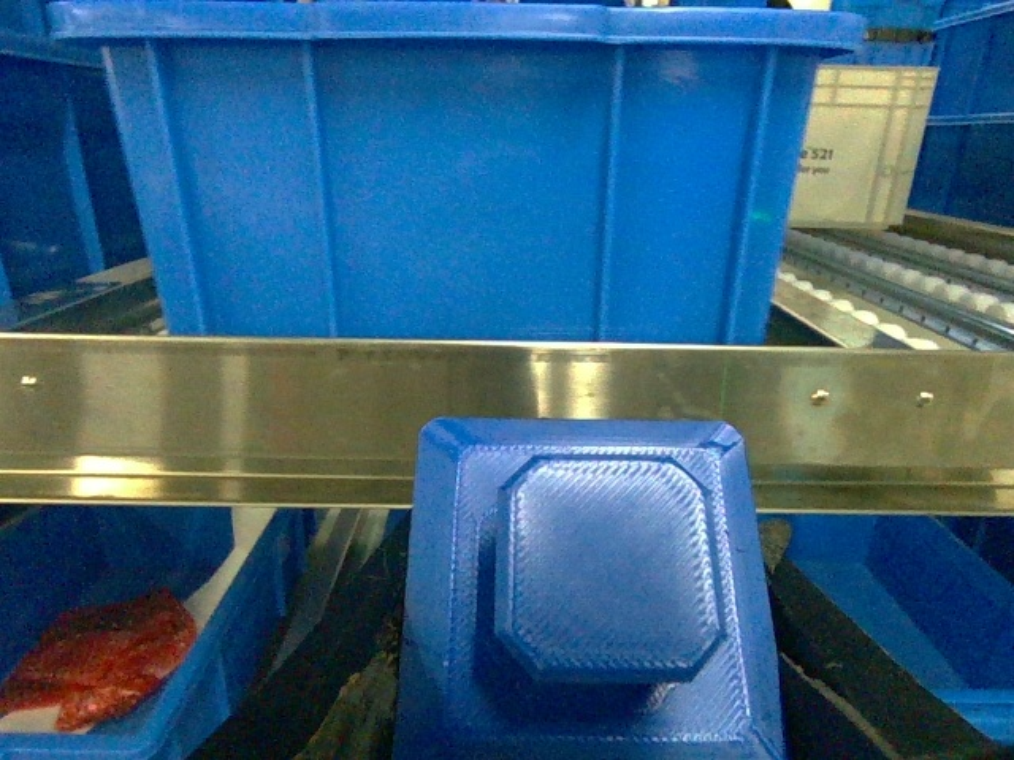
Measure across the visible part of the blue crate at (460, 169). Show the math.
Physical size ~ 30.8 cm
Endpoints: (129, 164), (793, 176)
Size in pixels = sqrt((793 - 129)**2 + (176 - 164)**2) = 664 px
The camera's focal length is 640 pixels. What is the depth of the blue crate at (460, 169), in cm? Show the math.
Distance = focal length * physical size / size in pixels = 640 * 30.8 / 664 = 29.7 cm
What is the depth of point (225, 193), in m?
0.30
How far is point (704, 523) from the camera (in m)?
0.07
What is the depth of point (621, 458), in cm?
7.1
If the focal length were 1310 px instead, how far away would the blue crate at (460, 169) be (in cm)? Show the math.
Distance = focal length * physical size / size in pixels = 1310 * 30.8 / 664 = 60.8 cm
